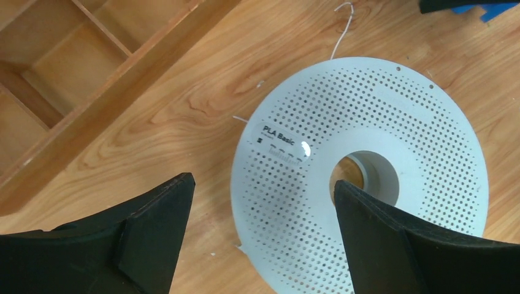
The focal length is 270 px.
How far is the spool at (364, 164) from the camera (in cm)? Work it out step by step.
Physical size ~ 19.6 cm
Opposite edges: (235, 223), (467, 119)
Size in the image = sqrt((467 - 235)**2 + (223 - 119)**2) = 254 px
Depth = focal length * physical size / size in the image = 270 * 19.6 / 254 = 20.8 cm
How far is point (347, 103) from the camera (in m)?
0.200
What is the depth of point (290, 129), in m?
0.195
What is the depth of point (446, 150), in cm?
20.5
